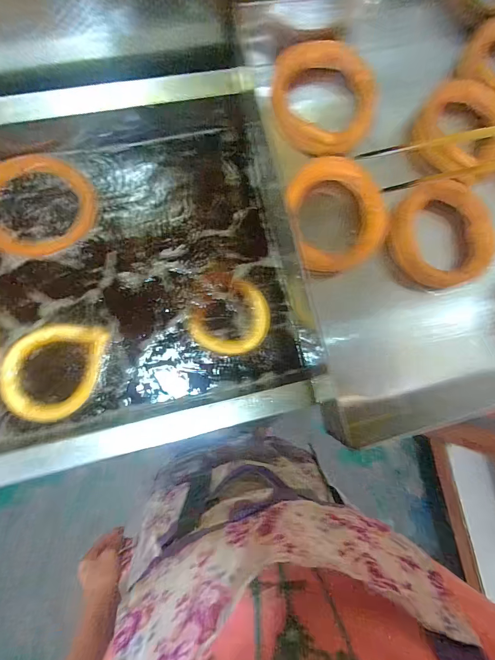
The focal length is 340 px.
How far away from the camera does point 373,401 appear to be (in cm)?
61.8

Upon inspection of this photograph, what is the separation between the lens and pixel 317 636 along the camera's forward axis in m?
0.20

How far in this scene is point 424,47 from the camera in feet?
2.25

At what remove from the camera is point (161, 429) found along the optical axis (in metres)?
0.53

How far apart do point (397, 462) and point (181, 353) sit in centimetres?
117.4

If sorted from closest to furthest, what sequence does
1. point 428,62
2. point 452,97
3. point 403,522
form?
point 452,97
point 428,62
point 403,522

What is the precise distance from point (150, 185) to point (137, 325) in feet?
0.86

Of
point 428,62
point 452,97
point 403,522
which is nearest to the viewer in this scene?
point 452,97

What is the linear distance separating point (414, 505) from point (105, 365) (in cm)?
134.7

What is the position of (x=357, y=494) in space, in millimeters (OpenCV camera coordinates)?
(464, 689, 1432)

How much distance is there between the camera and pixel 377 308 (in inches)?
23.91

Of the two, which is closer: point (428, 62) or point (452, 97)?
point (452, 97)

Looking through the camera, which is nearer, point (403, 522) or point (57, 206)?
point (57, 206)

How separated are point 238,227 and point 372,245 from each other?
0.24 m

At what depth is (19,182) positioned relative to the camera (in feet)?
1.98

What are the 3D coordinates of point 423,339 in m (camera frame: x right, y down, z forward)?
(0.320, 0.018, 0.618)

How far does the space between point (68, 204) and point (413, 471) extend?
1481 mm

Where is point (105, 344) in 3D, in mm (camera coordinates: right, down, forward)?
(-245, 26, 590)

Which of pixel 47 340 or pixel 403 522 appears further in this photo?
pixel 403 522

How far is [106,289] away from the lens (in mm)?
603

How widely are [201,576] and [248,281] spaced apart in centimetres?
47.1

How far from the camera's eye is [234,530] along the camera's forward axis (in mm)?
271

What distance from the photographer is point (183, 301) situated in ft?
2.01
